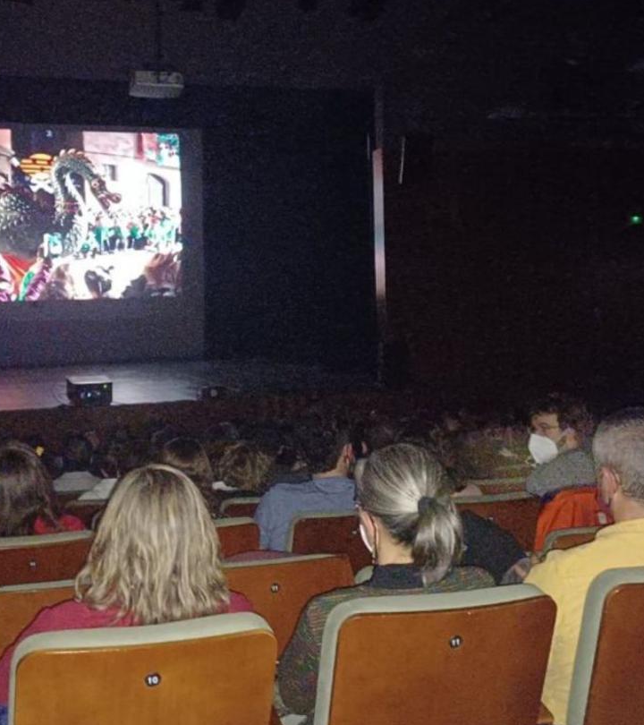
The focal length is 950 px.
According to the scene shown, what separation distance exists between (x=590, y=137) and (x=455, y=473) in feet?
25.7

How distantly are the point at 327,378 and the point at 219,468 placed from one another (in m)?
6.84

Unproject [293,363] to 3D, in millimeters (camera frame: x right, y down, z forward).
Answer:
(-374, 19, 12614)

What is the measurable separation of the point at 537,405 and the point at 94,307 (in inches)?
347

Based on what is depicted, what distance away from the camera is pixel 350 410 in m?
8.26

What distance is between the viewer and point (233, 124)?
11.5 m

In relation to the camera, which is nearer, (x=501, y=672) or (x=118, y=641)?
(x=118, y=641)

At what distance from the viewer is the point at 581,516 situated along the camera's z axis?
3.24m

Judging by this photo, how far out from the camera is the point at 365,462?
2.27 metres

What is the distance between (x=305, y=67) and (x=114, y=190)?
3.12 metres

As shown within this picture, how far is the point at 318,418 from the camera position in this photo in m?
6.43

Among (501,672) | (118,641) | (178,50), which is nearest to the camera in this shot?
(118,641)

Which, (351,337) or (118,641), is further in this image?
(351,337)

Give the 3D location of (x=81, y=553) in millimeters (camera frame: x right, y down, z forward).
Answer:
(-687, 547, 2698)

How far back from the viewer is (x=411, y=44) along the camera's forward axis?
946 centimetres

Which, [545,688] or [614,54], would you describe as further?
[614,54]

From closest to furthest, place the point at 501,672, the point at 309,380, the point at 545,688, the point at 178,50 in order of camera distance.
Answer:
the point at 501,672
the point at 545,688
the point at 178,50
the point at 309,380

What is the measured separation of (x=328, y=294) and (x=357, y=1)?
4.74 metres

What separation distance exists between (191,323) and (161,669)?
38.0 ft

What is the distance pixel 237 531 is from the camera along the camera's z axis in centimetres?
299

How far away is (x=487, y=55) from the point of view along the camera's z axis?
31.6 feet

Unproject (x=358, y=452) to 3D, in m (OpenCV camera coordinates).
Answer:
(0.20, 0.49, 5.21)

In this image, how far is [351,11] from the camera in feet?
26.3
